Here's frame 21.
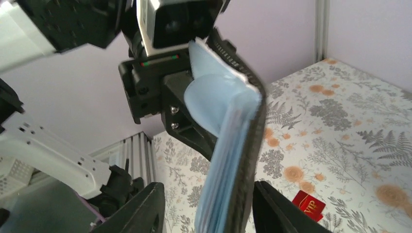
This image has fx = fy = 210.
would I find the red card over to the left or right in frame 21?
right
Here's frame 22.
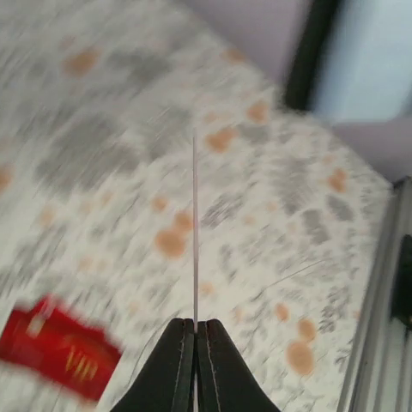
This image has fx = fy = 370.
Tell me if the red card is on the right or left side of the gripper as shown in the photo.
left
